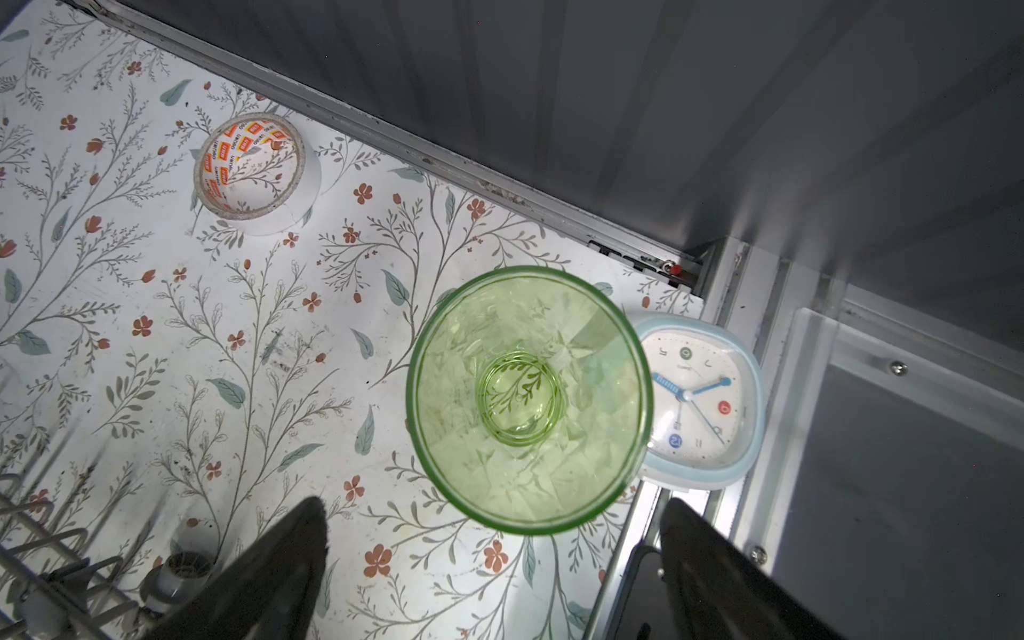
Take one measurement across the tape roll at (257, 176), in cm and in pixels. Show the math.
Physical span ≈ 9.7 cm
Opposite edges: (207, 139), (311, 207)
Span in the image = √((311 - 207)² + (207 - 139)²) = 124 px
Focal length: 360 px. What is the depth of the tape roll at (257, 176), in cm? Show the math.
Depth = focal length × physical span / span in the image = 360 × 9.7 / 124 = 28.2 cm
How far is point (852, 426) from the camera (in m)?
0.241
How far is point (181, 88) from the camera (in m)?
0.332
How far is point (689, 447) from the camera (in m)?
0.217
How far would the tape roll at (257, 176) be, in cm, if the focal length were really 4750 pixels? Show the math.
Depth = focal length × physical span / span in the image = 4750 × 9.7 / 124 = 371.6 cm
